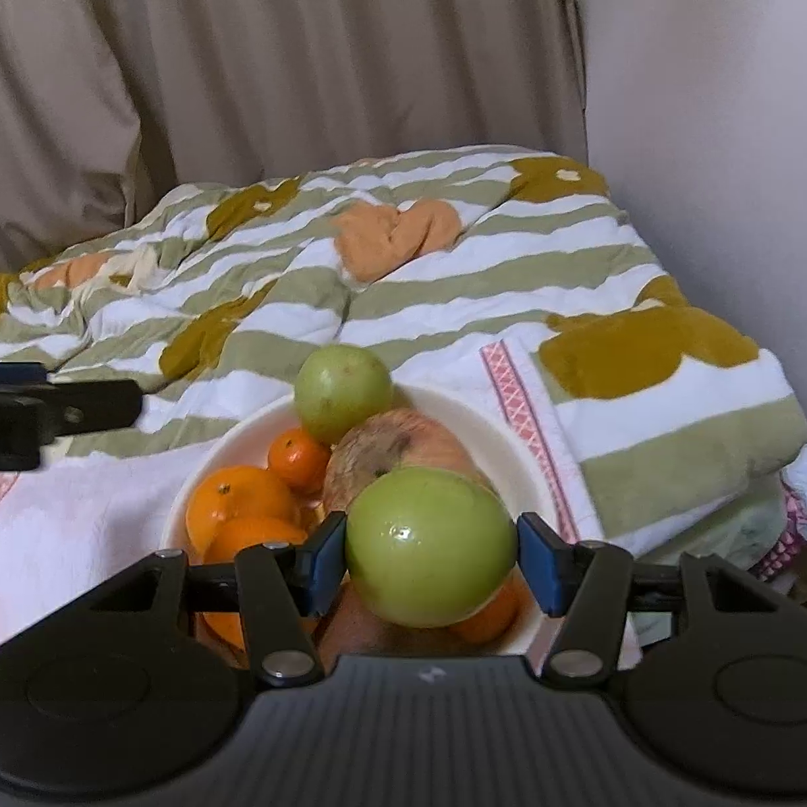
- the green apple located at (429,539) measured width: 5 centimetres
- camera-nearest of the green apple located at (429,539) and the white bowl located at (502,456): the green apple
